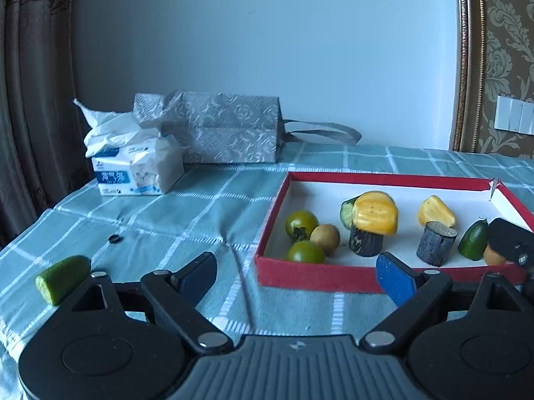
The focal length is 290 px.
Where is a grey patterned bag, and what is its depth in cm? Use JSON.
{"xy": [214, 127], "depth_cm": 48.9}
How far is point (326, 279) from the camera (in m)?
0.221
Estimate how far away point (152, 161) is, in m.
0.371
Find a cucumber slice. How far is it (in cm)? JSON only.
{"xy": [59, 280], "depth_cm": 19.1}
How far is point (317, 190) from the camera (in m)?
0.387
